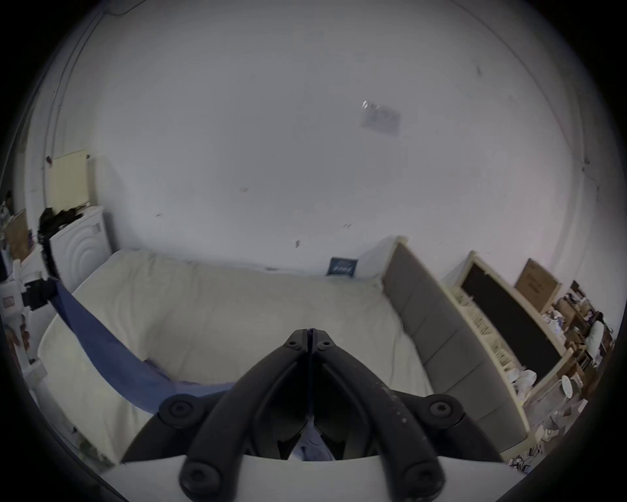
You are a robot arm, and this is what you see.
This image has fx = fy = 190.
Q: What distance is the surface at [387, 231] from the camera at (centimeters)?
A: About 110.3 cm.
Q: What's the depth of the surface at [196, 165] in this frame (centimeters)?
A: About 85.2 cm.
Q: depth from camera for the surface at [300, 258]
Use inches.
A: About 45.3 in.
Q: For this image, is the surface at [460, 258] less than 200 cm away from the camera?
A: Yes.
